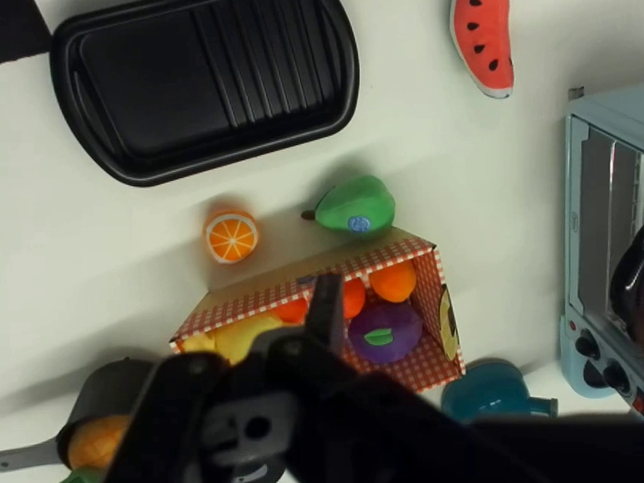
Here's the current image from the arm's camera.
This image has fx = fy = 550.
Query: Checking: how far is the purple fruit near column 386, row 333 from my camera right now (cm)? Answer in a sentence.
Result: Along the camera's viewing axis, the purple fruit near column 386, row 333 is 60.5 cm out.
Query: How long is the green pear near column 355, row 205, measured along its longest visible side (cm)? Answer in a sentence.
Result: The overall length of the green pear near column 355, row 205 works out to 8.3 cm.
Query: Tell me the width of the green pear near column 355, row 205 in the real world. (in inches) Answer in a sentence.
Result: The true width of the green pear near column 355, row 205 is 2.2 in.
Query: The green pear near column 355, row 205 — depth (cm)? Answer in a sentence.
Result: The camera is separated from the green pear near column 355, row 205 by 54.2 cm.
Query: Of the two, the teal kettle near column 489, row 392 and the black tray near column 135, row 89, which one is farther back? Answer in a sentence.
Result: Seen from the camera, of the teal kettle near column 489, row 392 and the black tray near column 135, row 89 the further one is the teal kettle.
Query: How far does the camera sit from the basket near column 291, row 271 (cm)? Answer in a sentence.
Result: Relative to the camera, the basket near column 291, row 271 sits at a depth of 58.1 cm.
